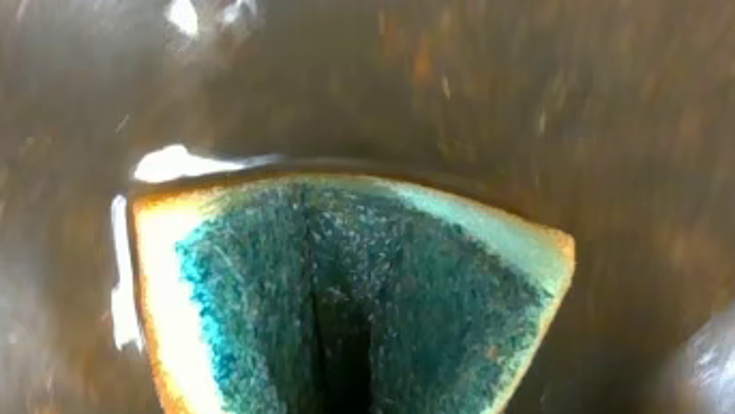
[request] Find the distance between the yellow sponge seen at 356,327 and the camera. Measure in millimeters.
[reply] Approximately 87 mm
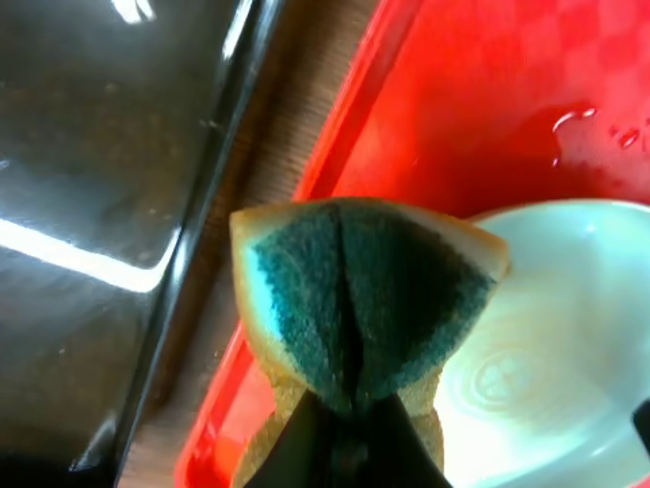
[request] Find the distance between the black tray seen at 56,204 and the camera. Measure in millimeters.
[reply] Approximately 149 mm
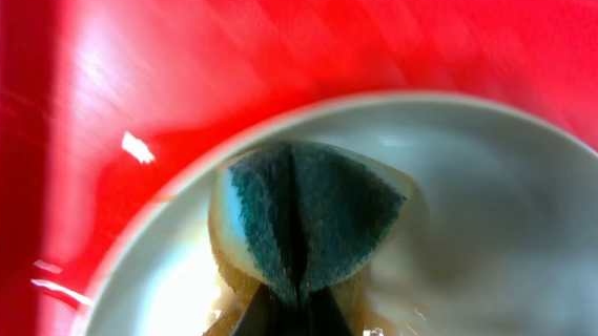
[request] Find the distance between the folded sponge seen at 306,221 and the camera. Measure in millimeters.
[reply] Approximately 80 mm
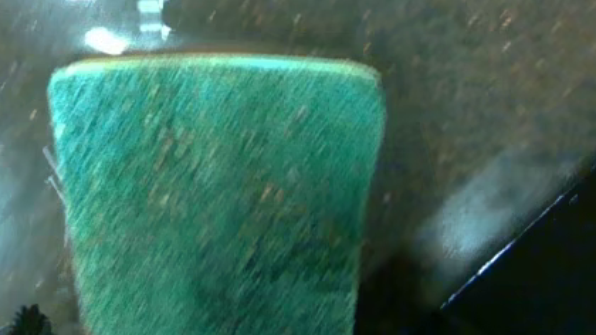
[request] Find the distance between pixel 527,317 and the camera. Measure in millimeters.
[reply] Approximately 114 mm
